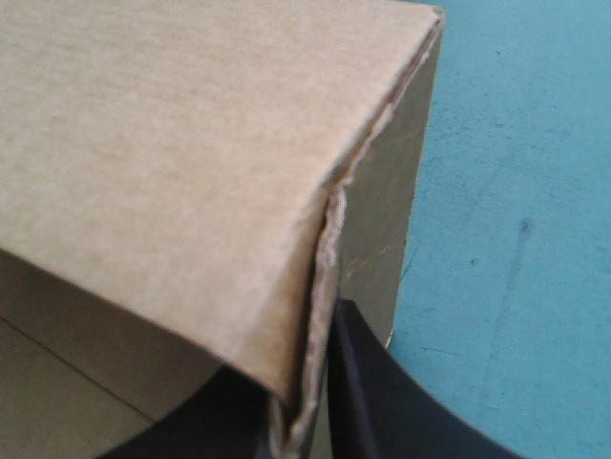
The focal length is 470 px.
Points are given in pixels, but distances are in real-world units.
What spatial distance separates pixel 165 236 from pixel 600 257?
251mm

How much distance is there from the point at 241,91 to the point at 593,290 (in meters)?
0.23

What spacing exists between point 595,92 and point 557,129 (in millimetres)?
41

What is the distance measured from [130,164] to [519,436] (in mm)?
216

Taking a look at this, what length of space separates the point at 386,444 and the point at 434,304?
0.21 meters

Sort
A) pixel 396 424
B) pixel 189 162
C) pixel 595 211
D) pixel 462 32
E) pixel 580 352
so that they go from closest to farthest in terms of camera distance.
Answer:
pixel 396 424 → pixel 189 162 → pixel 580 352 → pixel 595 211 → pixel 462 32

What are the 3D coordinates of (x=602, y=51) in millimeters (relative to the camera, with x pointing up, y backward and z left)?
(108, -329, -206)

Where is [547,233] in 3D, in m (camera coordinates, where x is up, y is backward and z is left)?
(-0.015, -0.269, -0.137)

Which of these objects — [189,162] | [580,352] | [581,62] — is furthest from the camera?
[581,62]

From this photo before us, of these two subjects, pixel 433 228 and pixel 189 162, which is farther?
pixel 433 228

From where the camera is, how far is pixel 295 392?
0.09m

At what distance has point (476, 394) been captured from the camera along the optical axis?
0.23 m

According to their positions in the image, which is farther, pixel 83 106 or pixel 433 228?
pixel 433 228

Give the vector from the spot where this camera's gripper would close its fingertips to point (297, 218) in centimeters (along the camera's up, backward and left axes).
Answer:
(3.0, 3.0, 0.3)

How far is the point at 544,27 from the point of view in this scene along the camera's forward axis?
35.0 centimetres

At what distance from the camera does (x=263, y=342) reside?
80 mm

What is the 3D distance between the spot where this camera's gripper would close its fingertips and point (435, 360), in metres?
0.15

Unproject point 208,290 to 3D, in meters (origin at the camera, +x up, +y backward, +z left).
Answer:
(-0.014, -0.082, 0.017)

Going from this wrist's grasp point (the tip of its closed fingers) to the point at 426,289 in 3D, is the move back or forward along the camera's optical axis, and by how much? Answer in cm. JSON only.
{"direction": "forward", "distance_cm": 14.2}

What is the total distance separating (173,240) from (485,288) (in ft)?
0.70

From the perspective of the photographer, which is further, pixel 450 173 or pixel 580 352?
pixel 450 173

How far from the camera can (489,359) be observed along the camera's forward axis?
9.45 inches

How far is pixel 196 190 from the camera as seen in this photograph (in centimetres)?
9.4

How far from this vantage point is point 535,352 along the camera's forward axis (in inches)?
9.36

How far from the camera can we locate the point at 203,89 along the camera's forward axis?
0.11 meters

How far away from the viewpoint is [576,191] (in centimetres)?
27.9

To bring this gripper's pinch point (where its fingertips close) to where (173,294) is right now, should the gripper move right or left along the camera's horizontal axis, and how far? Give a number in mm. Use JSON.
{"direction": "left", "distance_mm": 24}
